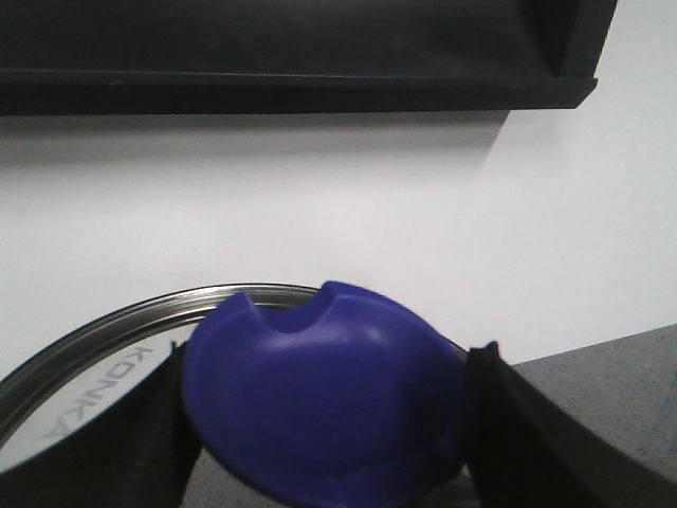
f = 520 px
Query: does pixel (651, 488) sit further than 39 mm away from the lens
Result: Yes
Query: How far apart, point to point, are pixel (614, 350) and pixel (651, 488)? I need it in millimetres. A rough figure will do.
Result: 626 mm
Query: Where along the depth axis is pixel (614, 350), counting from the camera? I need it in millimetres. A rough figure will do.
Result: 622 mm
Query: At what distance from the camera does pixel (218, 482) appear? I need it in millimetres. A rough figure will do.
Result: 426 mm
